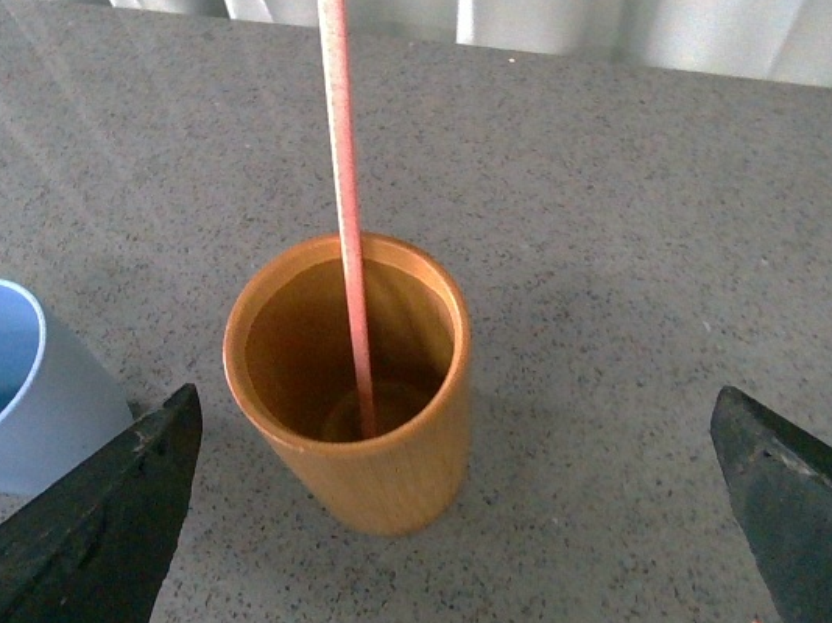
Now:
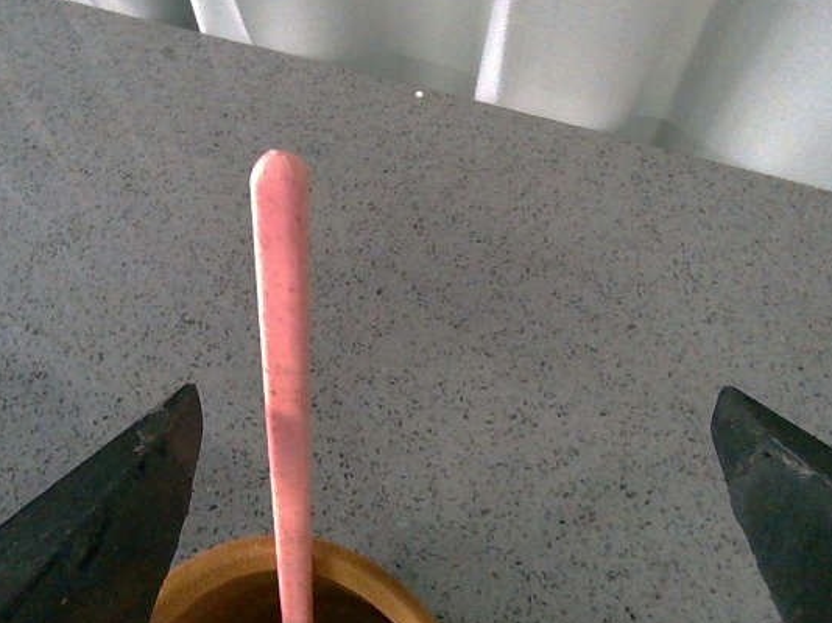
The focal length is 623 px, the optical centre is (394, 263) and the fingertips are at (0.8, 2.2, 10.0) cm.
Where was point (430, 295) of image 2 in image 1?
[433, 181]
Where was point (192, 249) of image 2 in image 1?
[246, 171]
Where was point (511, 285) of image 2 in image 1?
[495, 169]
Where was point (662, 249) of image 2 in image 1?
[611, 132]
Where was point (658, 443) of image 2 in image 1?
[614, 262]
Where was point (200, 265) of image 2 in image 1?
[253, 181]
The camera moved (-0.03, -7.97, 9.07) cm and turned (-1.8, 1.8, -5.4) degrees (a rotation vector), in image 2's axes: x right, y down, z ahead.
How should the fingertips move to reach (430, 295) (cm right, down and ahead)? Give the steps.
In image 1: (433, 181)
Lens distortion: small
Corrected for the turn = (433, 181) rotated by (1.8, -1.8, 5.4) degrees = (422, 164)
Shift in y = 164 - 295 = -131 px
Pixels from centre = 164 - 263 = -99 px
Depth = (focal length × move down - pixels from centre × move ahead) / shift = (623 × (-7.97) - (-99) × 9.07) / (-131) = (-4965.31 - (-897.93)) / (-131) = -4067.38 / (-131) = 31.0 cm
Right of the camera = (x - centre x) × depth / focal length = (430 - 394) × 31.0 / 623 = 1.8 cm
Down from the camera = (y - centre y) × depth / focal length = (295 - 263) × 31.0 / 623 = 1.6 cm
Offset = (right, down, depth) - fingertips = (1.8, 1.6, 31.0) - (0.8, 2.2, 10.0) = (1.0, -0.6, 21.0) cm
Between the fingers? no
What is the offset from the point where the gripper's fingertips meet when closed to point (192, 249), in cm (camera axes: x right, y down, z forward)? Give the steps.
In image 1: (246, 171)
Lens distortion: small
Corrected for the turn = (246, 171) rotated by (1.8, -1.8, 5.4) degrees = (235, 135)
Shift in y = 135 - 249 = -114 px
Pixels from centre = 135 - 263 = -128 px
Depth = (focal length × move down - pixels from centre × move ahead) / shift = (623 × (-7.97) - (-128) × 9.07) / (-114) = (-4965.31 - (-1160.96)) / (-114) = -3804.35 / (-114) = 33.4 cm
Right of the camera = (x - centre x) × depth / focal length = (192 - 394) × 33.4 / 623 = -10.8 cm
Down from the camera = (y - centre y) × depth / focal length = (249 - 263) × 33.4 / 623 = -0.8 cm
Offset = (right, down, depth) - fingertips = (-10.8, -0.8, 33.4) - (0.8, 2.2, 10.0) = (-11.6, -3.0, 23.4) cm
Between the fingers? no
